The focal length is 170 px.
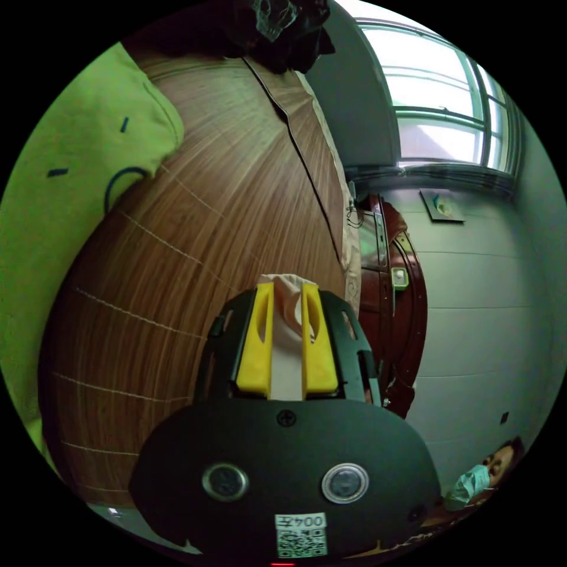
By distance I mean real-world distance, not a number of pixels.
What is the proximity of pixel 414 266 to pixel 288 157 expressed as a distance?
8.972 ft

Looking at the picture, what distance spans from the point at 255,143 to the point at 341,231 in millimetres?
1551

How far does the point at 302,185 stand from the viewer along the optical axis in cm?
74.2

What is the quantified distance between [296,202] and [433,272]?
2.876m

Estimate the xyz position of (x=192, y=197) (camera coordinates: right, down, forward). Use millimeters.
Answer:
(-179, -177, 265)

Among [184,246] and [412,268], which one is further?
[412,268]

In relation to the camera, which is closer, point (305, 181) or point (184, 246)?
point (184, 246)

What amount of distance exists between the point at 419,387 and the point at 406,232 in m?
2.673

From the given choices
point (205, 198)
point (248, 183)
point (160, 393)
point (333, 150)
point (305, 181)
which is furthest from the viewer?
point (333, 150)

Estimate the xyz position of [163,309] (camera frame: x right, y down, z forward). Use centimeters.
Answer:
(-19.7, 3.3, 22.8)

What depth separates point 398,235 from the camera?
8.447 feet

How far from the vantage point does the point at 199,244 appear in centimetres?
28.9

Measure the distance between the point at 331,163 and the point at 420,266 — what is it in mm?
2177

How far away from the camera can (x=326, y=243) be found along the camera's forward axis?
1132 millimetres

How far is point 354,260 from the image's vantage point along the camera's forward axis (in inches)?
84.55

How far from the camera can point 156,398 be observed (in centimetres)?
19.3

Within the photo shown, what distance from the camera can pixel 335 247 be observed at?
1.386 metres

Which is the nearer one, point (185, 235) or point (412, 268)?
point (185, 235)

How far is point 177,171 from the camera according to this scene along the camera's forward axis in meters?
0.227

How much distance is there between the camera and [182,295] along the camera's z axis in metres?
0.259

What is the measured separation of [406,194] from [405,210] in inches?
24.52

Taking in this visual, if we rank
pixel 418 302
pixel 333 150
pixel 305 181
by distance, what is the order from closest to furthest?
pixel 305 181, pixel 333 150, pixel 418 302

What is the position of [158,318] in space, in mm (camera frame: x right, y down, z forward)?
(-202, 46, 219)
